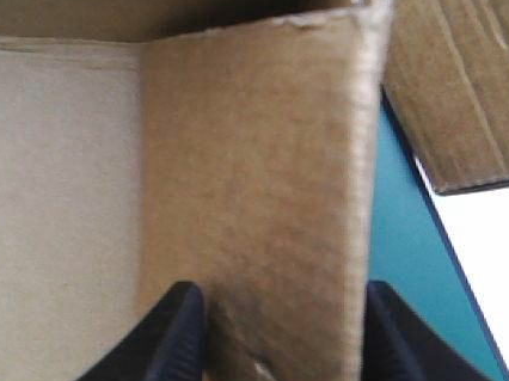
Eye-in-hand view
end effector to the box @ (54, 197) axial (inches) = 2.5
fingertip-to-box @ (54, 197) lateral offset (inches) = 2.7 left
